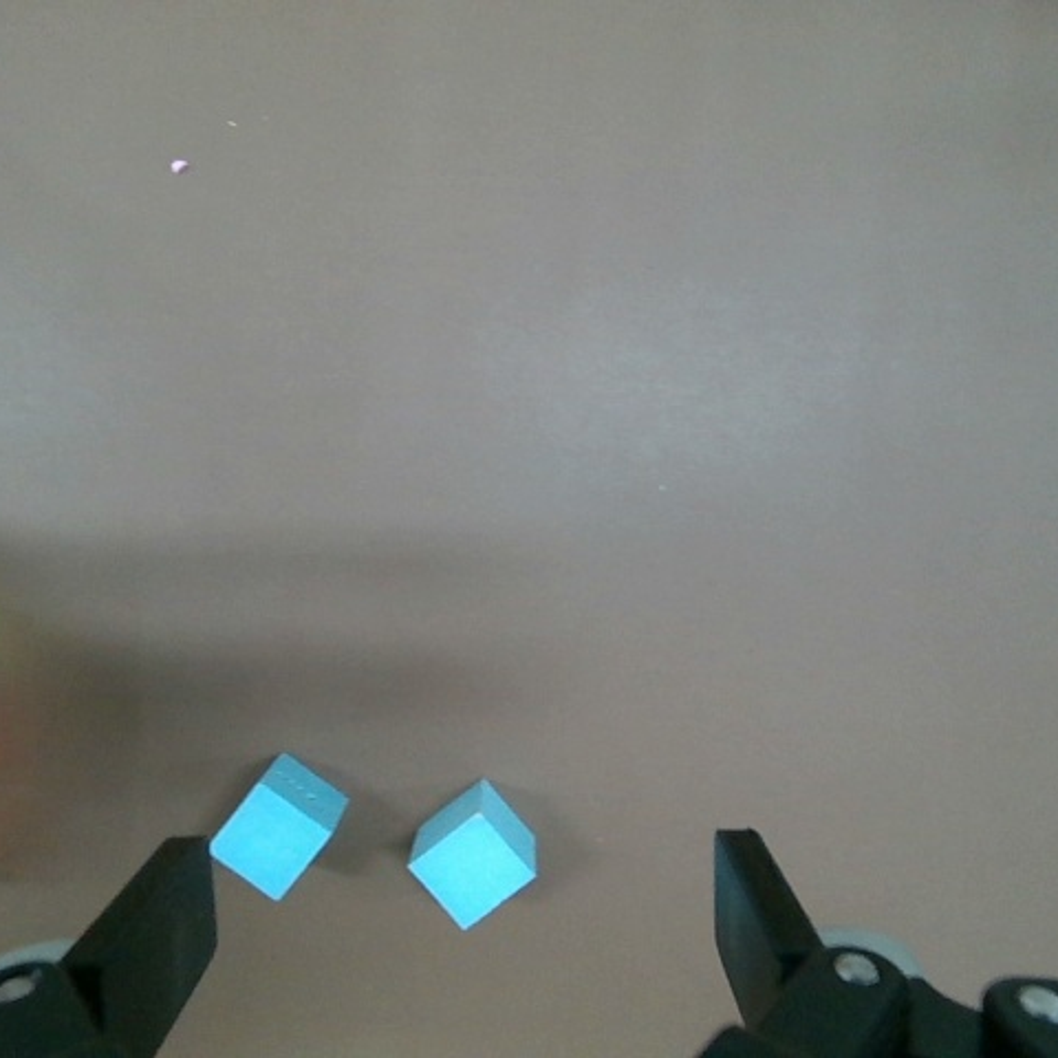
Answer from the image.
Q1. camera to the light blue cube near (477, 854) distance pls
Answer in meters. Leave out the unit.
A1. 0.558

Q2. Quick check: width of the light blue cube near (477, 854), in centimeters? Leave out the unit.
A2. 7.8

